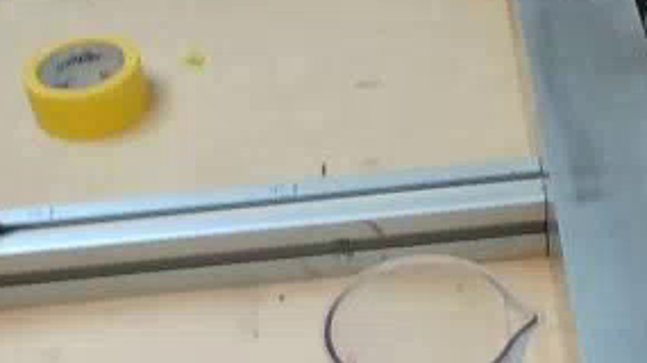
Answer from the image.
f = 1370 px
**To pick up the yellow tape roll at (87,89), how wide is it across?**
52 mm.

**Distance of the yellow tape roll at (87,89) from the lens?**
629 mm.

